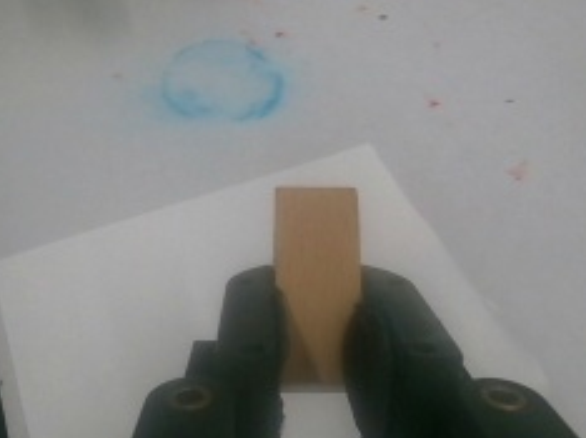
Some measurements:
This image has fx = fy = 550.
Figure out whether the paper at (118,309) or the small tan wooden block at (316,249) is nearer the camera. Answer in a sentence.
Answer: The small tan wooden block is the nearer one.
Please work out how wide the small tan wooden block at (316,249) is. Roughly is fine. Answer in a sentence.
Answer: That'd be about 15 mm.
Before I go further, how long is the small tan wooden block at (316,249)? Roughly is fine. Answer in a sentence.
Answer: It comes to about 36 mm.
